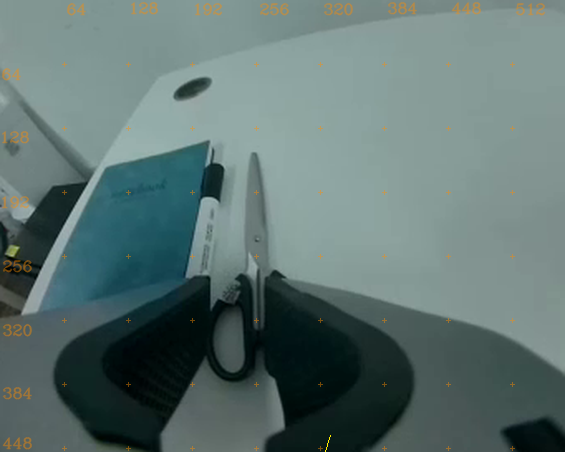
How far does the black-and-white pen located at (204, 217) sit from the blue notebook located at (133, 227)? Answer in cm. 7.0 centimeters
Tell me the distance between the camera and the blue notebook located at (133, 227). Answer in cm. 19.8 centimeters
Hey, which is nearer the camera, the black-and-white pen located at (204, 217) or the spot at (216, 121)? The black-and-white pen located at (204, 217)
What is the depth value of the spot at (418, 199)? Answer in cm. 18.0 centimeters
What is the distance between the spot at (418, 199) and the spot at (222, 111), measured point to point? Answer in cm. 24.0 centimeters
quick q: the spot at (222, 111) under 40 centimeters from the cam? Yep
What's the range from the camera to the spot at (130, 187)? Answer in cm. 22.6 centimeters
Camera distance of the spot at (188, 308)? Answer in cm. 9.4 centimeters
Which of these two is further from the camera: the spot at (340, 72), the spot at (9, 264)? The spot at (9, 264)
